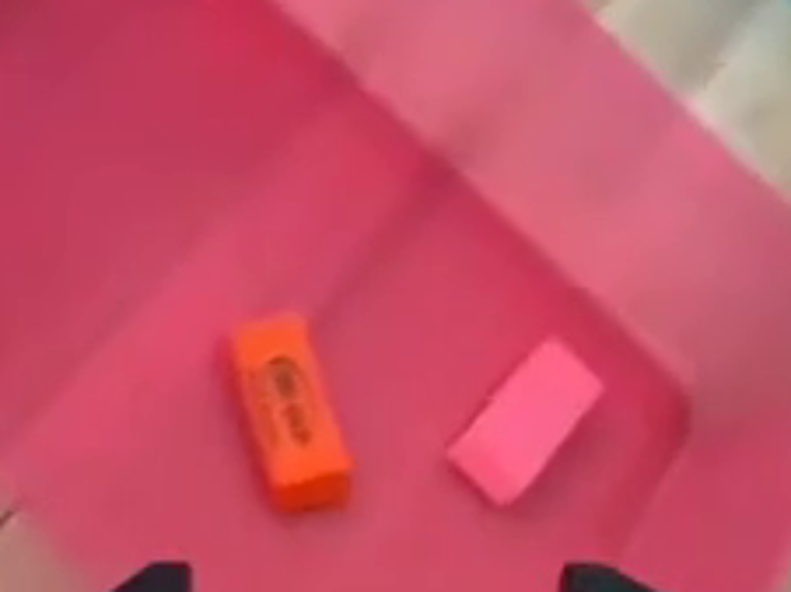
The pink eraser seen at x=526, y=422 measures 2.5 cm across.
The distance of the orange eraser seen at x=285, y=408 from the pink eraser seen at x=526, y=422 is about 7.3 cm.
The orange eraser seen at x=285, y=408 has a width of 2.3 cm.
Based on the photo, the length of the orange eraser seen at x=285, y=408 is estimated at 5.1 cm.
